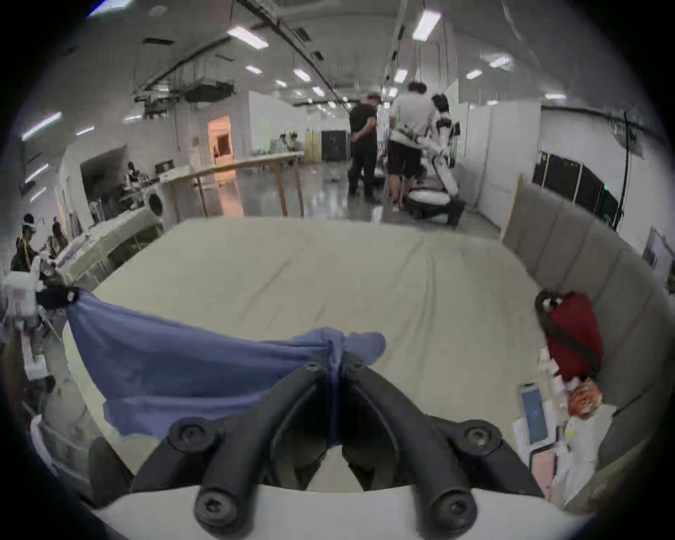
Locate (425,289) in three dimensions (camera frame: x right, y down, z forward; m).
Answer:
(0.255, 0.057, 0.542)

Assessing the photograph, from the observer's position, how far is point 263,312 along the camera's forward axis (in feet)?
1.561

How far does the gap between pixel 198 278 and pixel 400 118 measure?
2.321 m

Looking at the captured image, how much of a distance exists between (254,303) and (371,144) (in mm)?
2516

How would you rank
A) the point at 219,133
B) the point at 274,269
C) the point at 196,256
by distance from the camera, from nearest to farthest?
the point at 274,269 → the point at 196,256 → the point at 219,133

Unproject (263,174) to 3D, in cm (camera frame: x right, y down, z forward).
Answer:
(-237.7, -309.2, 567.8)

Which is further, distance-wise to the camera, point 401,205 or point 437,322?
point 401,205

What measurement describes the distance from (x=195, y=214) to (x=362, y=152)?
255.5 cm

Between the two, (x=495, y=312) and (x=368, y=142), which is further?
(x=368, y=142)

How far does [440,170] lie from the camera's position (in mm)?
1930

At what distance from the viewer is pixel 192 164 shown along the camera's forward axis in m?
5.318

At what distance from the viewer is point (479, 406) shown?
10.13 inches

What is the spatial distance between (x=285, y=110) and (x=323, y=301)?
27.172ft

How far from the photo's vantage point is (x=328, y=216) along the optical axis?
230.3cm

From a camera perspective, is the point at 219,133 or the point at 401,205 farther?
the point at 219,133

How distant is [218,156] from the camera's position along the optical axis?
19.573 feet

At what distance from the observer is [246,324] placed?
1.448 feet

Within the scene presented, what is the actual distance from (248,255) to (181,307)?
1.048 ft

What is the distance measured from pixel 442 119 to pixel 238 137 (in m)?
6.598

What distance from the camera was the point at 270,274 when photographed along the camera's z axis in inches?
24.06

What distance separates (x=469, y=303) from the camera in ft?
1.594

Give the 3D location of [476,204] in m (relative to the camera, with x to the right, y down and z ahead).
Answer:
(2.223, -1.048, 2.587)

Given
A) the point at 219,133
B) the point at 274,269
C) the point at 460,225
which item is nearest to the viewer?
the point at 274,269
